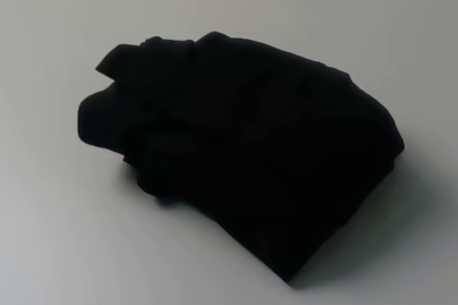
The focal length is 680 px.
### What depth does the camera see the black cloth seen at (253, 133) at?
457 mm or so.

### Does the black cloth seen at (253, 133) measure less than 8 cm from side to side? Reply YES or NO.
NO

